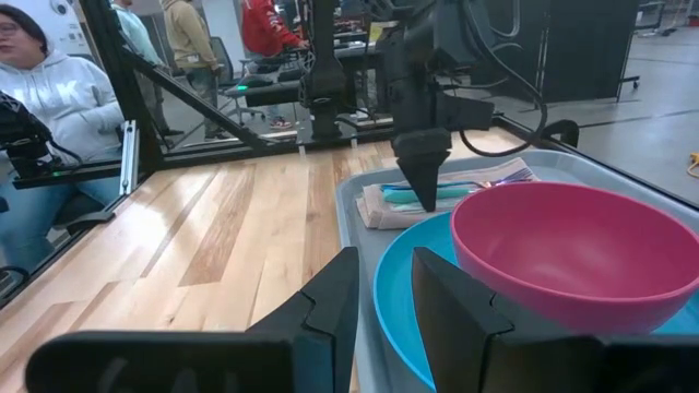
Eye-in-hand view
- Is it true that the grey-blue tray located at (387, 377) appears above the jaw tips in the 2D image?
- no
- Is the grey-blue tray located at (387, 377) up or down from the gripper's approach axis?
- down
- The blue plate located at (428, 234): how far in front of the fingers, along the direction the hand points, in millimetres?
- approximately 229 millimetres
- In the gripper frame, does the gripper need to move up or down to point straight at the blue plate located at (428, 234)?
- down
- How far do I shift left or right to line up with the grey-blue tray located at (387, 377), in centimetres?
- 1.4 centimetres right
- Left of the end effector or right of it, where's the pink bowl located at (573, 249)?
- right
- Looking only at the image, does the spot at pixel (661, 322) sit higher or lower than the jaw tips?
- lower
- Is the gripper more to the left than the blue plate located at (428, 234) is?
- yes
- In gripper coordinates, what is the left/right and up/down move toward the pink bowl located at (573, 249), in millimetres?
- 178 millimetres right, 88 millimetres down
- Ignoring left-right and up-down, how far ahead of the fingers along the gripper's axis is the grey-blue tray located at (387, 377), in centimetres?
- approximately 8.8 centimetres
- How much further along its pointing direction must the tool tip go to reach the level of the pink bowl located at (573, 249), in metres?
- approximately 0.168 metres
